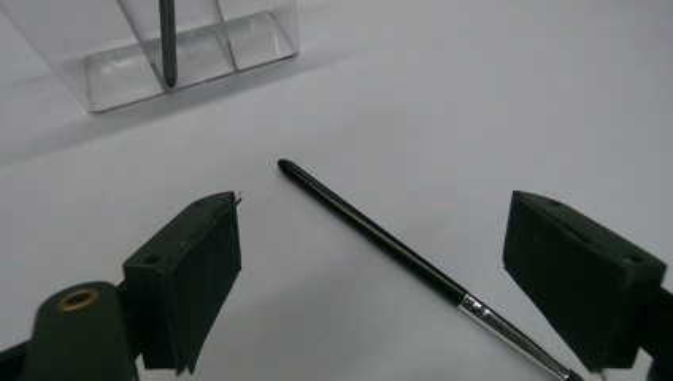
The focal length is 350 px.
deeper of the thin black brush seen at 373,234 and the spot at pixel 154,135 ... the spot at pixel 154,135
depth at the spot at pixel 596,210 ... 6.3 inches
the spot at pixel 232,353 depth ... 4.9 inches
estimated depth of the spot at pixel 616,73 ... 8.3 inches
sensor-to-spot at pixel 218,297 distance ... 3.3 inches
the spot at pixel 172,51 z-depth ... 7.1 inches
